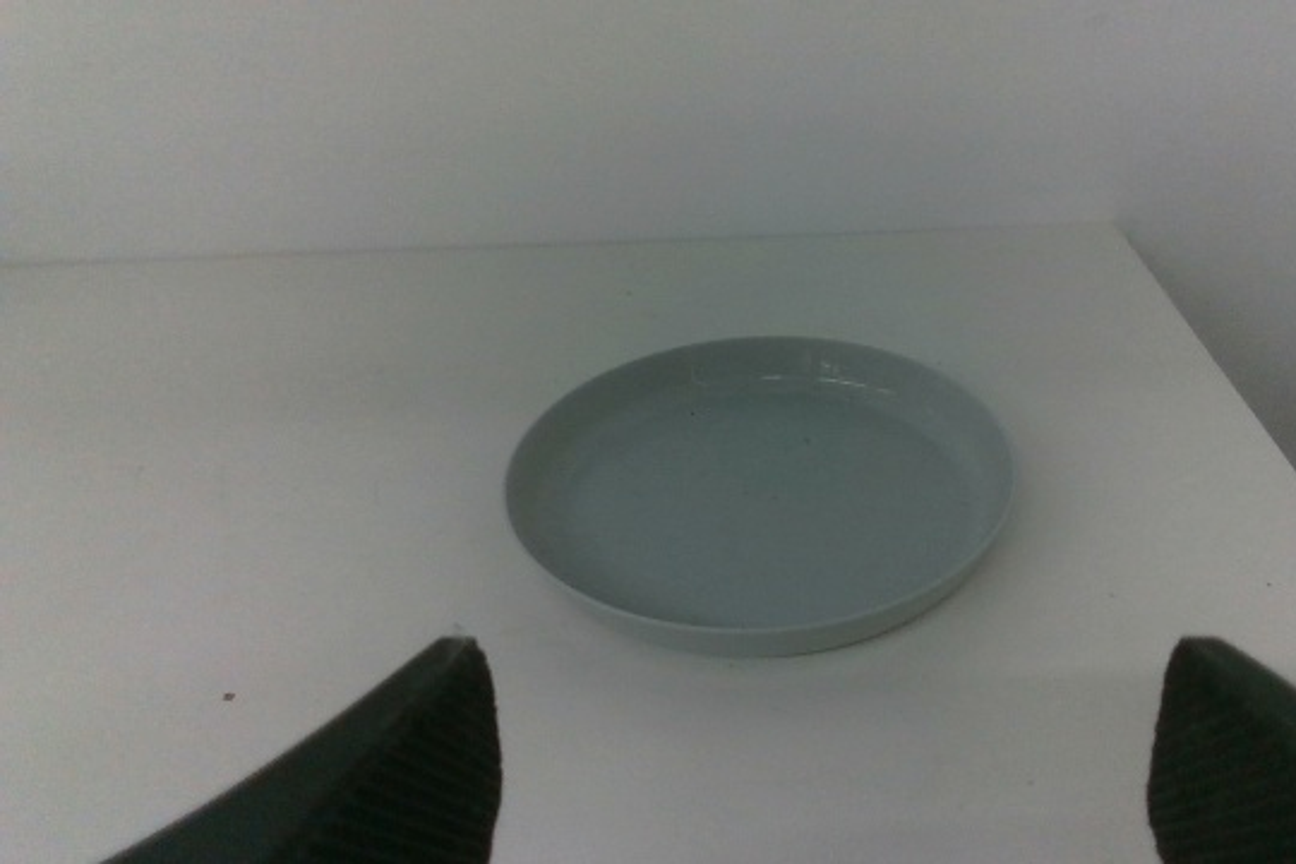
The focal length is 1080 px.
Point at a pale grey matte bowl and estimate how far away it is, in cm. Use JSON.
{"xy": [759, 483], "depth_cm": 41.0}
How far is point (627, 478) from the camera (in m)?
0.412
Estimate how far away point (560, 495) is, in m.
0.403
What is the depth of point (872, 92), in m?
0.584
